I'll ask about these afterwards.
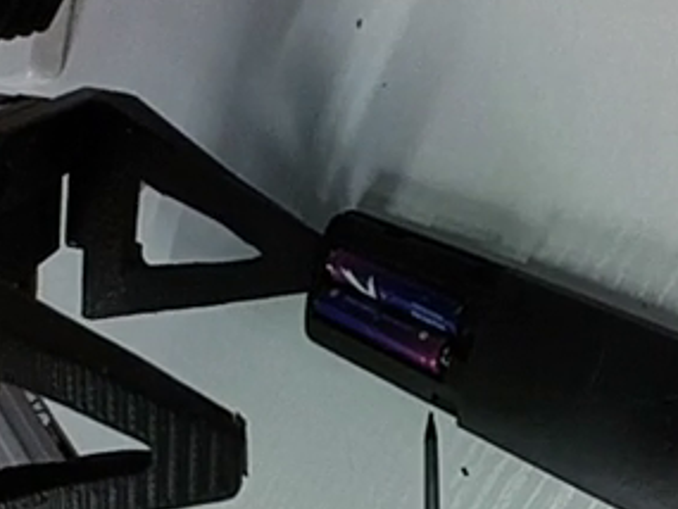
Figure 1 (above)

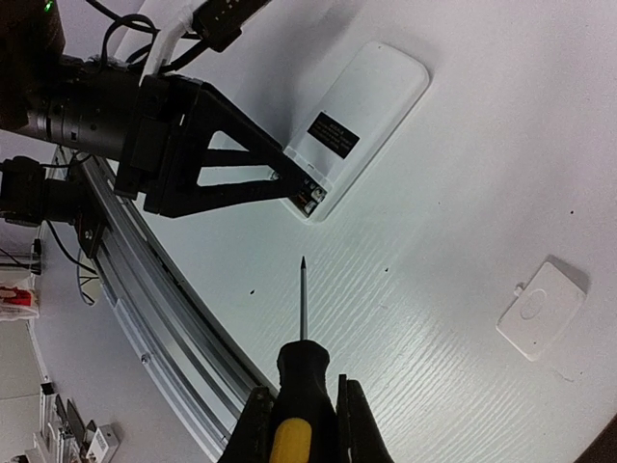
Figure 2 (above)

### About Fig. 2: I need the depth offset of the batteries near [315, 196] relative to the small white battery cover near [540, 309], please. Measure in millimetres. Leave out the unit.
70

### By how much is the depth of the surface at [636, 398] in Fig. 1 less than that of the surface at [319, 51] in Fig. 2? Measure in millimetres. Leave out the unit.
91

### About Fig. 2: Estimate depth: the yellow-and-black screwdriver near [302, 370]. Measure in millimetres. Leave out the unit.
94

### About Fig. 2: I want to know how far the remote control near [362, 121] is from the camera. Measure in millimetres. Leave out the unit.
200

